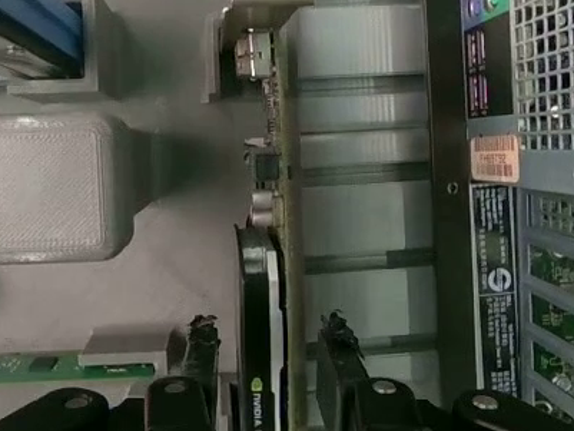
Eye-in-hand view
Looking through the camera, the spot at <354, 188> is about 25.7 centimetres away.
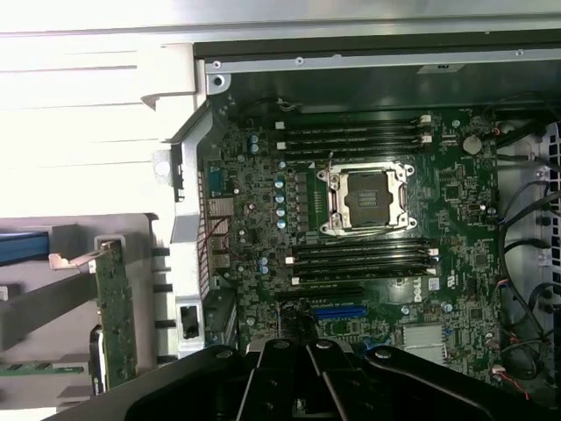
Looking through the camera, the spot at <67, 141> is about 37.0 centimetres away.
